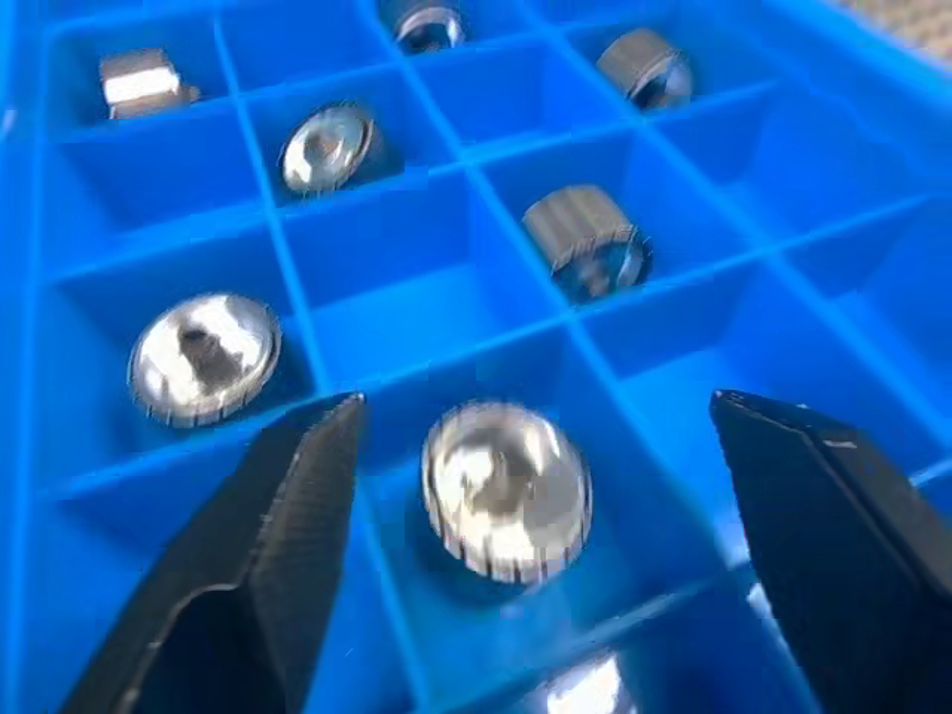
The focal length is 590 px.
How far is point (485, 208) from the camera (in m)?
0.148
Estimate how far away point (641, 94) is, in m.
0.192
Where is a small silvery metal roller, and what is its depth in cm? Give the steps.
Position in the image: (507, 484)
Opposite edges: (507, 403), (507, 582)
Span in the image = 582 - 403 = 179 px
Physical span ≈ 3.4 cm
Distance from the camera = focal length * physical span / span in the image = 590 * 3.4 / 179 = 11.2 cm
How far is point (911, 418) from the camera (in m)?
0.110
